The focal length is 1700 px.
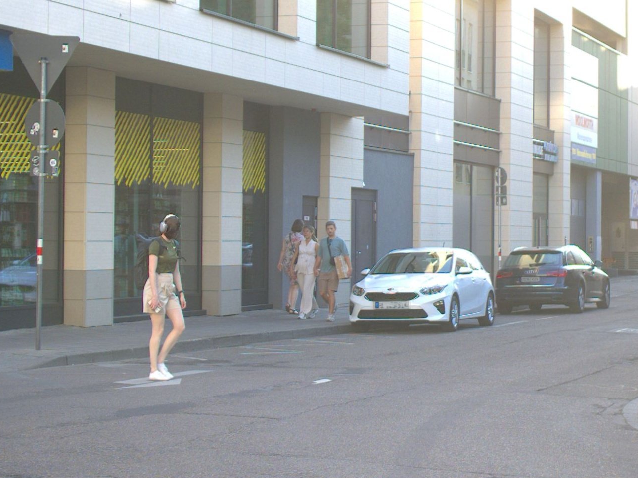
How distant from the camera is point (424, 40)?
3976cm

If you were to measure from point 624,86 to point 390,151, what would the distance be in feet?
86.5

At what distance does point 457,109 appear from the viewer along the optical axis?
1624 inches

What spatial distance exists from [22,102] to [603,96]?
37135 mm

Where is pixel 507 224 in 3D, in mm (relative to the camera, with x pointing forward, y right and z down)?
(47550, 5285, -395)

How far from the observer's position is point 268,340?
83.1 feet

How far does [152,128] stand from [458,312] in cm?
585

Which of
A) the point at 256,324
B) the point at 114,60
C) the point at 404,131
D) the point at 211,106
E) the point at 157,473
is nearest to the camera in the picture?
the point at 157,473

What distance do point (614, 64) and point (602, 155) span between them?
3.67 m

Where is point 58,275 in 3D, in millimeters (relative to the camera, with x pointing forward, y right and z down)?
(25293, -3843, 530)

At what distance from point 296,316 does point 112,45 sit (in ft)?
30.9

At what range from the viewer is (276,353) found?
75.2ft

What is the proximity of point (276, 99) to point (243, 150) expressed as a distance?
1439 mm

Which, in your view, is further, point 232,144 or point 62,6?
point 232,144

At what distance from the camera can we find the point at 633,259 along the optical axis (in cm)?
7235

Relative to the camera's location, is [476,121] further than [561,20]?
No

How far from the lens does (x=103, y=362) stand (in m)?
20.6

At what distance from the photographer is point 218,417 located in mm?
14553

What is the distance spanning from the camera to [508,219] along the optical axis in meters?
47.5

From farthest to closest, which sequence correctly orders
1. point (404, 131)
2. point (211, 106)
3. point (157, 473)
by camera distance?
point (404, 131)
point (211, 106)
point (157, 473)

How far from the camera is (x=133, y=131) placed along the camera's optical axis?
86.8 feet

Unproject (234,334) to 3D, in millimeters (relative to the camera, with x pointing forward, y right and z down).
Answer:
(24548, -1207, 1362)
